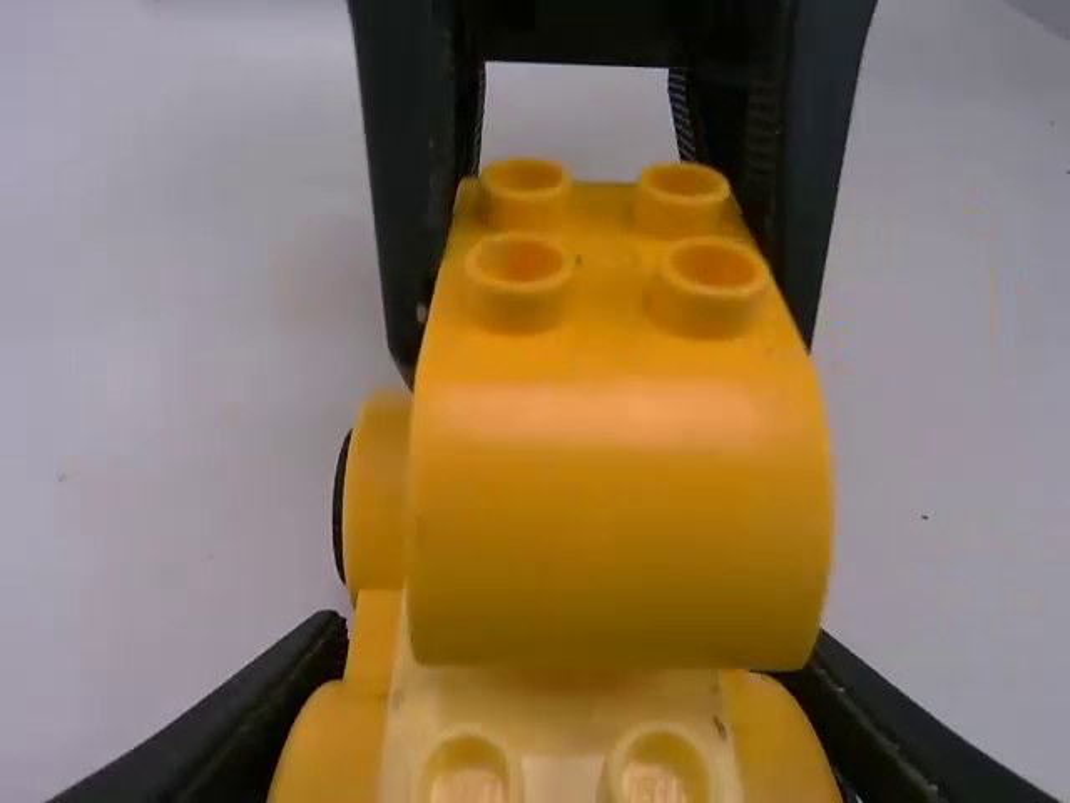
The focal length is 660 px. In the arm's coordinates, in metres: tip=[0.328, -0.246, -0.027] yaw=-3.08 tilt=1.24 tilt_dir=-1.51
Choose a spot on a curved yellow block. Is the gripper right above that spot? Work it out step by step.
Curved yellow block: at (621, 522)
Where the gripper would land: (552, 644)
Offset right in the picture ≈ 0.006 m
Offset up in the picture ≈ -0.012 m (measured parallel to the ground, though from here the point appears above the landing spot)
Picture right, in the arm's axes = (cos(yaw), sin(yaw)) = (cos(-3.08), sin(-3.08)) = (-0.998, -0.062)
Picture up, in the arm's axes = (-sin(yaw), cos(yaw)) = (0.062, -0.998)
Move = offset right × picture right + offset up × picture up = 0.006 × (-0.998, -0.062) + (-0.012) × (0.062, -0.998) = (-0.007, 0.012) m
Target = tip + move = (0.328, -0.246) + (-0.007, 0.012) = (0.321, -0.234) m
Distance to move = √((-0.007)² + 0.012²) = 0.014 m
Lined up (within 0.02 m)? 0.014 < 0.02, so yes
